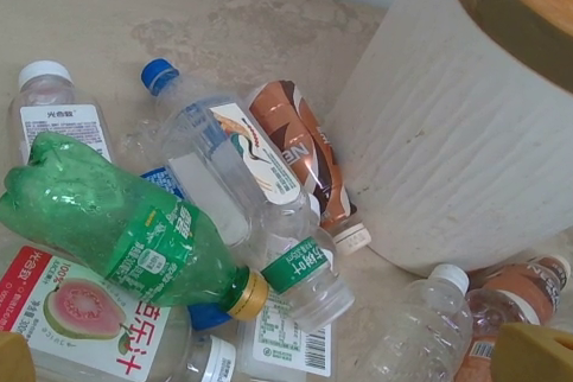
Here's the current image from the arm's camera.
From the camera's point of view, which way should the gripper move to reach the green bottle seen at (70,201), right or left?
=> Left.
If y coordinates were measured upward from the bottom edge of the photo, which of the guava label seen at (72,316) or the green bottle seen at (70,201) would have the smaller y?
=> The guava label.
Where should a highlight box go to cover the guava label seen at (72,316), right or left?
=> Left.
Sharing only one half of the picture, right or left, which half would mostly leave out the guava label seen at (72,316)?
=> Right.
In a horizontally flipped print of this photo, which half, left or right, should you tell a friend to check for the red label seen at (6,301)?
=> Right.
